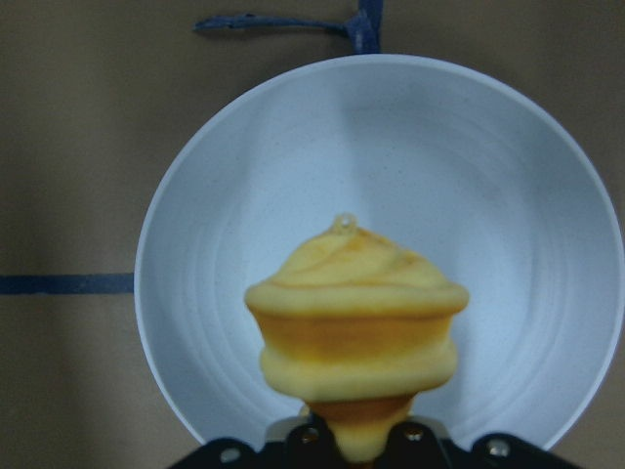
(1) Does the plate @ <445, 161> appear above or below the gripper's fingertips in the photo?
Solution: Above.
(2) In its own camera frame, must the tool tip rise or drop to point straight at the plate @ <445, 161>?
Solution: up
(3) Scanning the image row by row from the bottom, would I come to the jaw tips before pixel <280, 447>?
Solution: No.
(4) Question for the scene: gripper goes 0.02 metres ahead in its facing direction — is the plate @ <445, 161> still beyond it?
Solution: Yes.
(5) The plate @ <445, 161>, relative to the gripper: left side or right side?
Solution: right
